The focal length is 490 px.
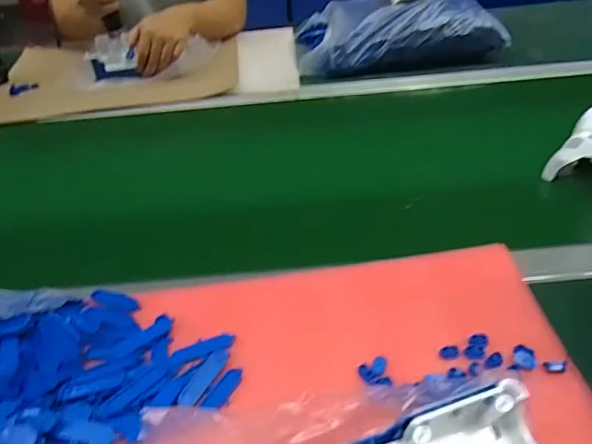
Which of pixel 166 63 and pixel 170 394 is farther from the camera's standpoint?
pixel 166 63

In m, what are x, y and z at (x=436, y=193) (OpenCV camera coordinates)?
(0.198, -0.040, 0.685)

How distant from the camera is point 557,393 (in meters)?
0.381

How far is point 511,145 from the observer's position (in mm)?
639

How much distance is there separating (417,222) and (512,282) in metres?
0.245

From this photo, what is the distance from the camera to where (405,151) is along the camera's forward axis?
702mm

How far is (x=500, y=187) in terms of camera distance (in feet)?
2.114

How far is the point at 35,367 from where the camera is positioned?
42.1 cm

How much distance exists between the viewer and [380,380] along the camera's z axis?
39.3cm

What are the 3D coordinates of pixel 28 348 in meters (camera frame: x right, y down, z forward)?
(-0.233, 0.110, 0.431)

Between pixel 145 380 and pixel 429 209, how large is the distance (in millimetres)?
445

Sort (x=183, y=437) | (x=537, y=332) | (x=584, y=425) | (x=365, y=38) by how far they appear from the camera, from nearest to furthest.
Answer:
(x=183, y=437)
(x=584, y=425)
(x=537, y=332)
(x=365, y=38)

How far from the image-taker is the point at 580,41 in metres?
0.947

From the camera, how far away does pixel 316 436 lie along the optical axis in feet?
1.132

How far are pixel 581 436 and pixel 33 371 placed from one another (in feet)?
1.418

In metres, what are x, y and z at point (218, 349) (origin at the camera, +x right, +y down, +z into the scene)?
(-0.068, 0.111, 0.431)

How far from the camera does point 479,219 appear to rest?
2.163ft

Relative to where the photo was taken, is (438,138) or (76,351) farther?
(438,138)

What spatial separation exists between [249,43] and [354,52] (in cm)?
29.2

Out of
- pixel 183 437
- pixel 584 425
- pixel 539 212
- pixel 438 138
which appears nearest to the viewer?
pixel 183 437

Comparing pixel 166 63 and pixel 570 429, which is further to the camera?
pixel 166 63

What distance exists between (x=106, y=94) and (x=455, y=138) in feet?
2.060

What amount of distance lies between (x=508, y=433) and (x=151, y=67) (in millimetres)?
848
